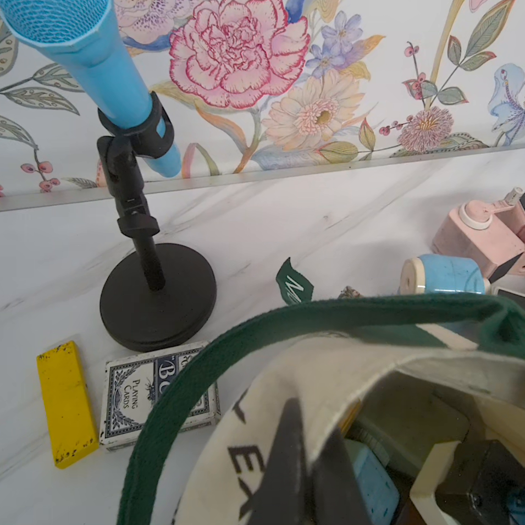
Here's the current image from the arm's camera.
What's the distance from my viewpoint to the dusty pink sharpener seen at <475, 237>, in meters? Along the camera's viewing axis, the dusty pink sharpener seen at <475, 237> is 0.393 m out.
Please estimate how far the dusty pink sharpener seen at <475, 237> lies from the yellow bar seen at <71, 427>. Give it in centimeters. A straight line from the dusty pink sharpener seen at <475, 237> to the yellow bar seen at <71, 427> would be 40.2 cm long.
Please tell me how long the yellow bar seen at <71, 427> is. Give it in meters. Tip to tip, the yellow bar seen at <71, 427> measures about 0.092 m.
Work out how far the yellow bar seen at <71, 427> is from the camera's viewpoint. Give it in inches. From the lens, the yellow bar seen at <71, 427> is about 11.6 in away.
